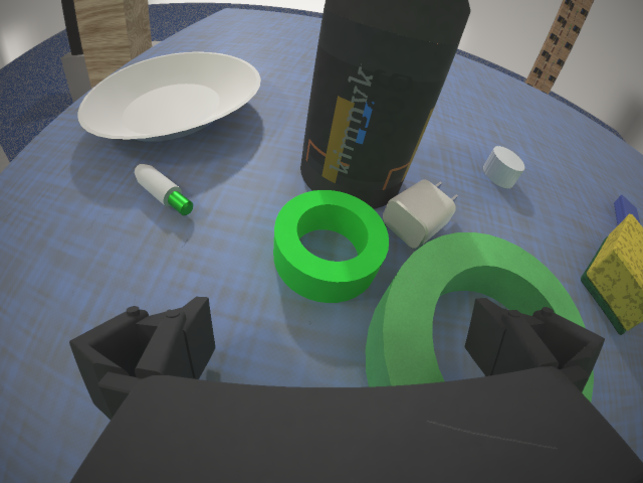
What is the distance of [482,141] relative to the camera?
0.839 feet

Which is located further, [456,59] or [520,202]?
[456,59]

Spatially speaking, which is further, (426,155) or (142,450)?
(426,155)

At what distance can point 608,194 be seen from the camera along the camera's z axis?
0.261 m

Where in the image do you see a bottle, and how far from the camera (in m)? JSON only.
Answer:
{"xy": [376, 91], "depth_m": 0.121}

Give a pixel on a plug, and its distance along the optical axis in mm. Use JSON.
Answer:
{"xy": [163, 188], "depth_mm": 151}

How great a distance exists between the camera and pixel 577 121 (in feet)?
1.284

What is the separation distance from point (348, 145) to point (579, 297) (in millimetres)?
181

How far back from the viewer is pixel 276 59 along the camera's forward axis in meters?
0.295

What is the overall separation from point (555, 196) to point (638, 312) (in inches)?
5.03

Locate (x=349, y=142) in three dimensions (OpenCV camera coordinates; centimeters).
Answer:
(1.3, -4.6, 14.4)

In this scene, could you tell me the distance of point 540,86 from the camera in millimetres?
2001

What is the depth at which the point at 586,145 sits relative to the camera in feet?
1.091

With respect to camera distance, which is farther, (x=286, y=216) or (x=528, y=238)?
(x=528, y=238)

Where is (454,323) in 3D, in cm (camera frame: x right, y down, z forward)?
(6.4, 4.0, 14.2)

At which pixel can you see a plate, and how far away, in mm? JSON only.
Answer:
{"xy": [168, 96], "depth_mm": 222}

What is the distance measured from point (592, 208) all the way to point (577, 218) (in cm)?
4.6

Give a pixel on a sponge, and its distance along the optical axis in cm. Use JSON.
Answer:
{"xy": [619, 276], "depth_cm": 14.3}

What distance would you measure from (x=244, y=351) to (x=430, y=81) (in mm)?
136

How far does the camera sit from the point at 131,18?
2.576 ft

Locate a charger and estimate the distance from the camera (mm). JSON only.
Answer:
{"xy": [419, 212], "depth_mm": 155}

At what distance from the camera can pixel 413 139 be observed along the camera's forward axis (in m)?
0.146

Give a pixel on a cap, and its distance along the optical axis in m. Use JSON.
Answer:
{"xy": [503, 167], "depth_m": 0.206}
